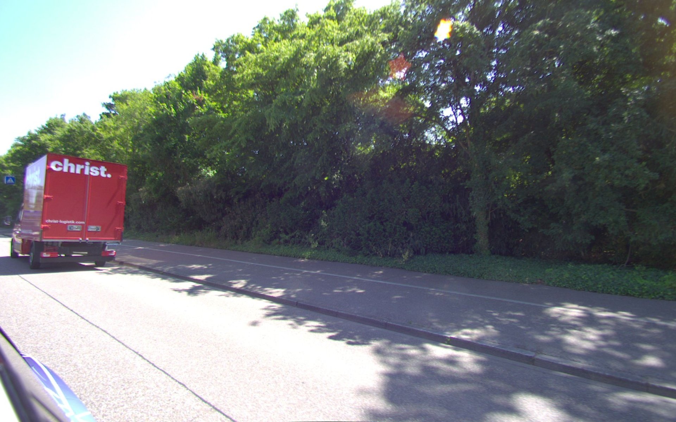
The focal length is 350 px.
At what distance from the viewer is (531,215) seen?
11.6 meters

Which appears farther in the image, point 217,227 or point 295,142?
point 217,227

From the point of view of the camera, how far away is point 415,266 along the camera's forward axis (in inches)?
400

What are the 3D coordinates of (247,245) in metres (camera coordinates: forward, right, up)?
(15.83, -3.85, -1.59)

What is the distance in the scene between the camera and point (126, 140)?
110 ft

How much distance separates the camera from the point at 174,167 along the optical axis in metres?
20.8

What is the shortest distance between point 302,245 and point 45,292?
915 centimetres

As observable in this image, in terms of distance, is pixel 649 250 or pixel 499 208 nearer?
pixel 649 250

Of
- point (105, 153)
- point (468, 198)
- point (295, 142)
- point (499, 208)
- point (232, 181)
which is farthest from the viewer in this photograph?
point (105, 153)

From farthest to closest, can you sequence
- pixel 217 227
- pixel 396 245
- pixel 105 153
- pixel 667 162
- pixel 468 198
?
1. pixel 105 153
2. pixel 217 227
3. pixel 468 198
4. pixel 396 245
5. pixel 667 162

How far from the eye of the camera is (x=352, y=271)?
10575 millimetres

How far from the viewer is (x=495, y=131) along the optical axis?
38.9 ft

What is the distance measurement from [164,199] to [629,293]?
24326 millimetres

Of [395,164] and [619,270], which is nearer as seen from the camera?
[619,270]

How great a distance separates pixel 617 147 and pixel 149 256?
1707cm

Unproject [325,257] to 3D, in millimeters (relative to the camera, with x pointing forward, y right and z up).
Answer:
(12430, -249, -1657)

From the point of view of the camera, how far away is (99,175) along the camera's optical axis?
10.5 metres

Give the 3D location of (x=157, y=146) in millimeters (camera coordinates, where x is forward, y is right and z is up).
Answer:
(22123, -11018, 3914)

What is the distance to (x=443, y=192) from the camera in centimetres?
1115

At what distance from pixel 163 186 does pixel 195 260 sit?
1030cm

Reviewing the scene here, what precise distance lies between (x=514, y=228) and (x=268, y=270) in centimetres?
803

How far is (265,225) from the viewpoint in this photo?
51.0ft

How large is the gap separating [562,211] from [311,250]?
7901mm
